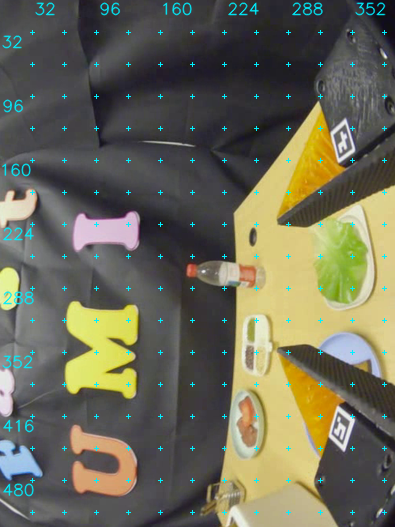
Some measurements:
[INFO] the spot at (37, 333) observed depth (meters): 0.789
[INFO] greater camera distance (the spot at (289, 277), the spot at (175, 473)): spot at (175, 473)
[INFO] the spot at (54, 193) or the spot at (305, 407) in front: spot at (305, 407)
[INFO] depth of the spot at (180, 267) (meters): 0.960
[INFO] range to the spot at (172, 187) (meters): 1.014
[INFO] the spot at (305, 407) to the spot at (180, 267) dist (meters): 0.872
